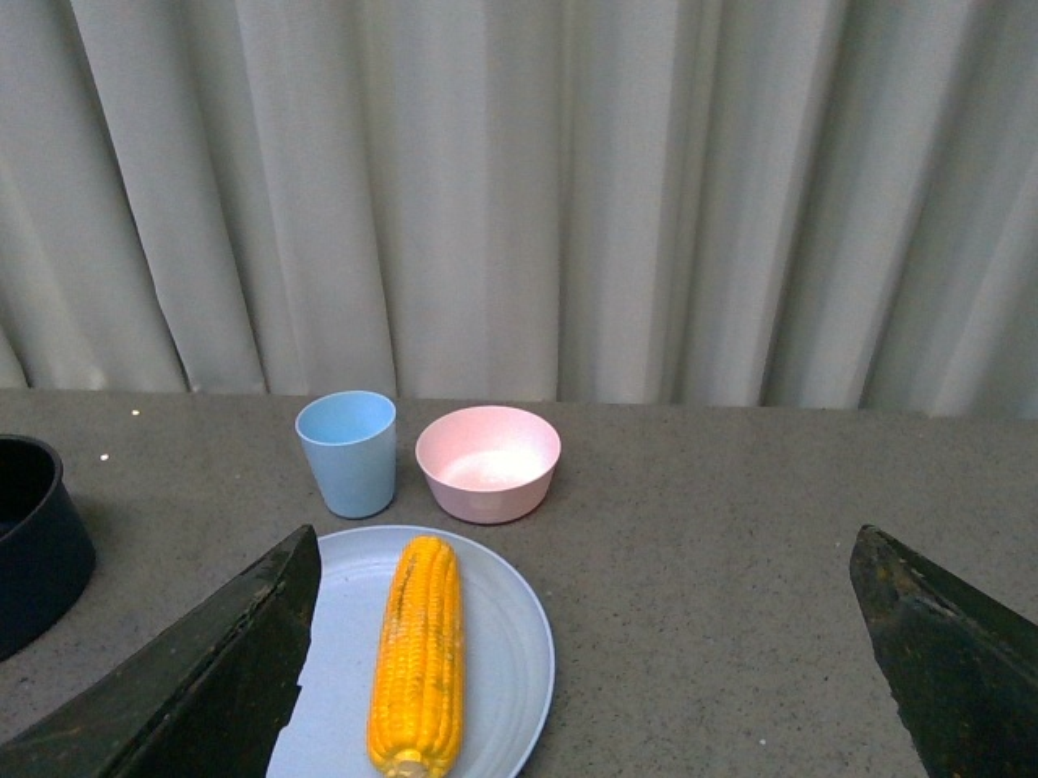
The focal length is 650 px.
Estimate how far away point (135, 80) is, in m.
0.519
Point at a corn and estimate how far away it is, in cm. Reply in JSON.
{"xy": [419, 668], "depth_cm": 34.7}
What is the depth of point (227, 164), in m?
0.592
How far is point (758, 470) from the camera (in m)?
0.585
